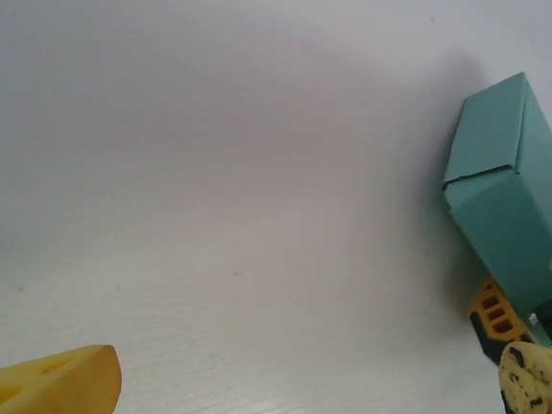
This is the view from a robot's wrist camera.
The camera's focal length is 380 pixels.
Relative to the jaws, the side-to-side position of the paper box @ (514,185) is 11 centimeters right.
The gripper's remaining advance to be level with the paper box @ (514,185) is 12 centimeters.
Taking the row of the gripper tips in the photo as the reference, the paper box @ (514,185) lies above it.
